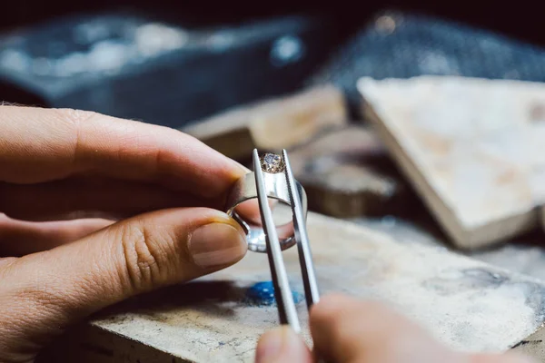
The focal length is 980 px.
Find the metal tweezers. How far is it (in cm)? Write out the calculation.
Position in the image: (276, 250)
Opposite edges: (256, 149), (300, 332)
Span in the image = √((300 - 256)² + (332 - 149)²) = 188 px
Actual span ≈ 4.9 cm
Distance from the camera = focal length × actual span / span in the image = 980 × 4.9 / 188 = 25.5 cm
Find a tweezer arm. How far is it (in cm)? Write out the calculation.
Position in the image: (276, 256)
Opposite edges: (254, 149), (296, 332)
Span in the image = √((296 - 254)² + (332 - 149)²) = 188 px
Actual span ≈ 4.7 cm
Distance from the camera = focal length × actual span / span in the image = 980 × 4.7 / 188 = 24.5 cm
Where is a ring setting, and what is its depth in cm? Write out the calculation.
Position in the image: (272, 192)
Opposite edges: (262, 252), (268, 152)
Span in the image = √((268 - 262)² + (252 - 152)²) = 100 px
Actual span ≈ 2.9 cm
Distance from the camera = focal length × actual span / span in the image = 980 × 2.9 / 100 = 28.4 cm
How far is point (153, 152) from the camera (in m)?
0.294
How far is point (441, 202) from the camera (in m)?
0.401
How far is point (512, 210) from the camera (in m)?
0.392
